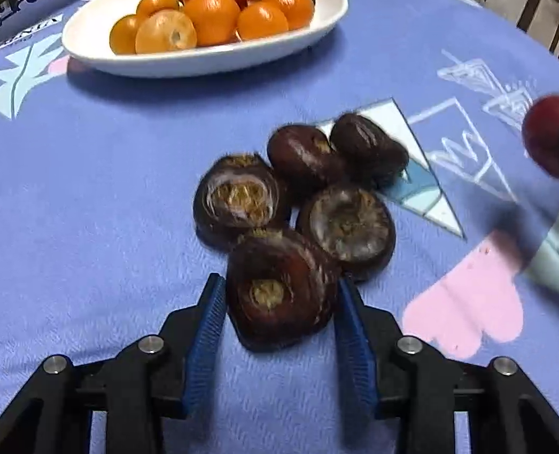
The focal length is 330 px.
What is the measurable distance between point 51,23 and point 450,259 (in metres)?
0.496

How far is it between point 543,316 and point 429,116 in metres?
0.152

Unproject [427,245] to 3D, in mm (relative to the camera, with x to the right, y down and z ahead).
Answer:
(71, 10, 147)

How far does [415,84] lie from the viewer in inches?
8.83

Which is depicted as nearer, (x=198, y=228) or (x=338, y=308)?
(x=338, y=308)

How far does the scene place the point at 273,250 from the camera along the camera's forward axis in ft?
0.355

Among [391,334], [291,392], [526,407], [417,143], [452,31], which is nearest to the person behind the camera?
[526,407]

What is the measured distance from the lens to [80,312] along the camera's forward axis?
12.0 centimetres

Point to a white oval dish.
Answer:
[327, 16]

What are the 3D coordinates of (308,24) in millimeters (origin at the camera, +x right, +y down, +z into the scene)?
(23, -162, 227)

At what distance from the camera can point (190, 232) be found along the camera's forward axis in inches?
5.75

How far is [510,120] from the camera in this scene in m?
0.211

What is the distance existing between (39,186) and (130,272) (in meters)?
0.089

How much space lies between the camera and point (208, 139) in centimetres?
17.8

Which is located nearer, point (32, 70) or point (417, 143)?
point (417, 143)

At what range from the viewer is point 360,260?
12.0cm

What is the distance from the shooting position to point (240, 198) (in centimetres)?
13.2

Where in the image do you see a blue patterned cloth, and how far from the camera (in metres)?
[70,198], 0.151 metres

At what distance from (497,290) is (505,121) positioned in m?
0.157
